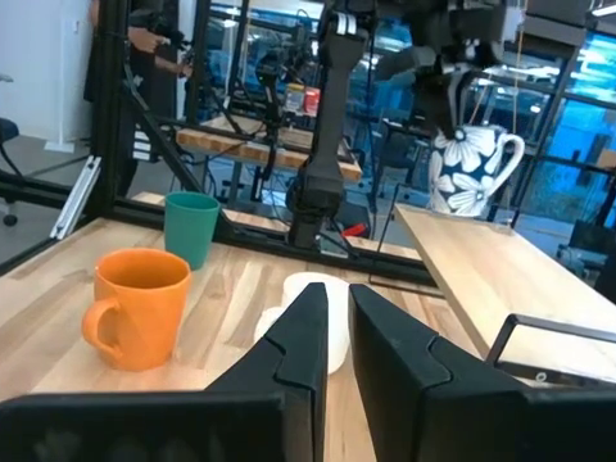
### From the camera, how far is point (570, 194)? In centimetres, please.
473 cm

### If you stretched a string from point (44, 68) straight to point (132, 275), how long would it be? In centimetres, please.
380 cm

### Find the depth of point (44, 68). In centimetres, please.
337 cm

